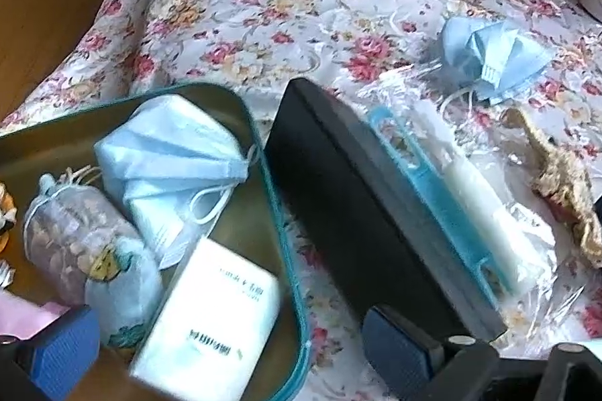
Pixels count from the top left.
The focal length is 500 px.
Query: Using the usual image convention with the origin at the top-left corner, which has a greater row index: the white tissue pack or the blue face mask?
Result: the white tissue pack
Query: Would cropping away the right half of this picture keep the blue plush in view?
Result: yes
